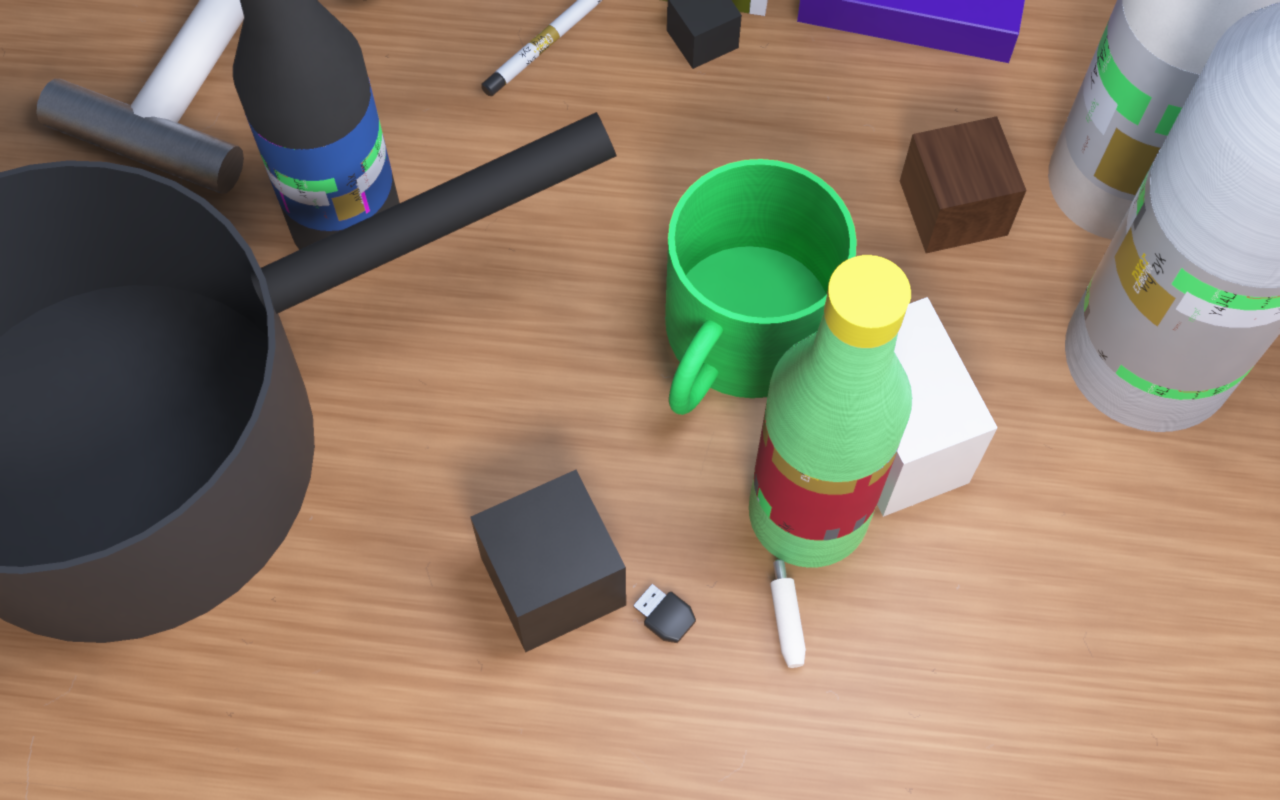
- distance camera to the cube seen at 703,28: 35.5 in.
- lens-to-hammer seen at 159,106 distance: 34.9 in.
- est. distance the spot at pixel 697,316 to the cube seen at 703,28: 7.8 in.
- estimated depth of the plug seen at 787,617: 30.9 in.
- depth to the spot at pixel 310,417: 32.6 in.
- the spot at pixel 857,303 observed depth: 23.9 in.
